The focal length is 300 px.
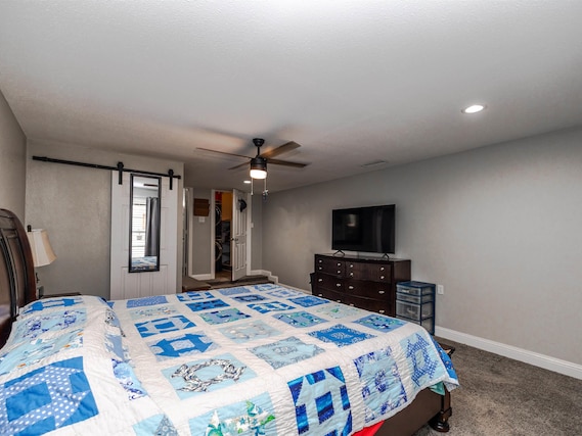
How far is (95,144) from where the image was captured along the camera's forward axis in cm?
362

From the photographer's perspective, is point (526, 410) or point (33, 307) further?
point (526, 410)

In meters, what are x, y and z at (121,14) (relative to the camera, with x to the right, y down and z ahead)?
(-0.80, -0.96, 1.45)

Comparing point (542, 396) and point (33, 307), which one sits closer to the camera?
point (33, 307)

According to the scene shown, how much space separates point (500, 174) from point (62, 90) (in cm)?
426

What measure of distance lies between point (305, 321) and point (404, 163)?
10.3 ft

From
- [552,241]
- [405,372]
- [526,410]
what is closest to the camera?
[405,372]

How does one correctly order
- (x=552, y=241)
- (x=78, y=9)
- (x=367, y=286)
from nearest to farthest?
(x=78, y=9) < (x=552, y=241) < (x=367, y=286)

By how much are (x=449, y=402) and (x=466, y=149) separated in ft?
9.35

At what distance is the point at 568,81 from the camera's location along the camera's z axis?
77.2 inches

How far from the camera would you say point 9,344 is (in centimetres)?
145

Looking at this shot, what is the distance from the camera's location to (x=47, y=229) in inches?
139

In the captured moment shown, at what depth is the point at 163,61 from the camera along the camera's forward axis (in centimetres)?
186

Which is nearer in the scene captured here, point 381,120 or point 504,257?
point 381,120

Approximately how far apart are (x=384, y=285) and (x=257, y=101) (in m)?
3.03

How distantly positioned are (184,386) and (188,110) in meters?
2.13

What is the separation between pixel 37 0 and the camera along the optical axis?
1387 mm

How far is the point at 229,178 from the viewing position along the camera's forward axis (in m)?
5.83

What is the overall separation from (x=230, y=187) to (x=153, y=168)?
2957mm

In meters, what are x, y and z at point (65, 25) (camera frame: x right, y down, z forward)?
(-1.12, -0.97, 1.55)

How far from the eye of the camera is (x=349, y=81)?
204 cm

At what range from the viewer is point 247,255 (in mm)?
7548

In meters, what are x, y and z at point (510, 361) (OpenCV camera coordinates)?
(2.34, 1.53, 3.09)
